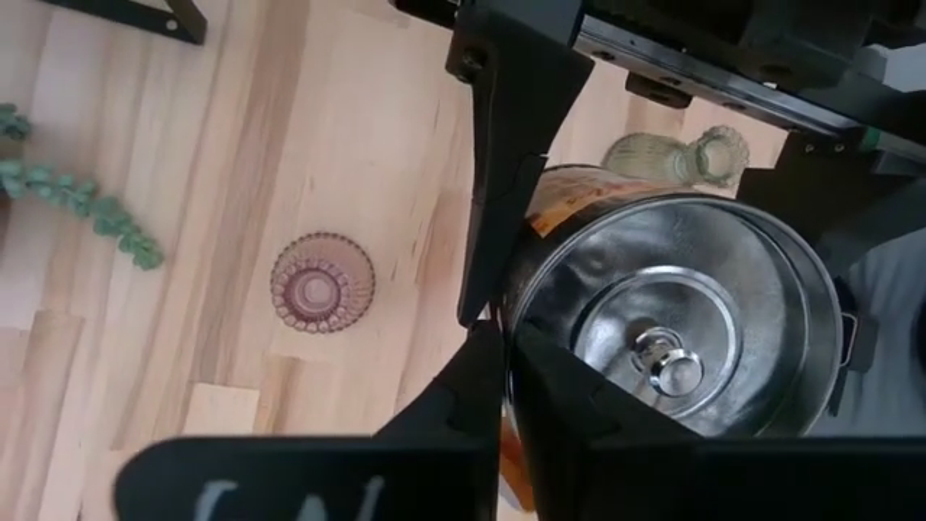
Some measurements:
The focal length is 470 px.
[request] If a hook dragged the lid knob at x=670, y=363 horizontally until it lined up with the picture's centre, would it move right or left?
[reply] left
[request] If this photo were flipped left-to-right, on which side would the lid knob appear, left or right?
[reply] left
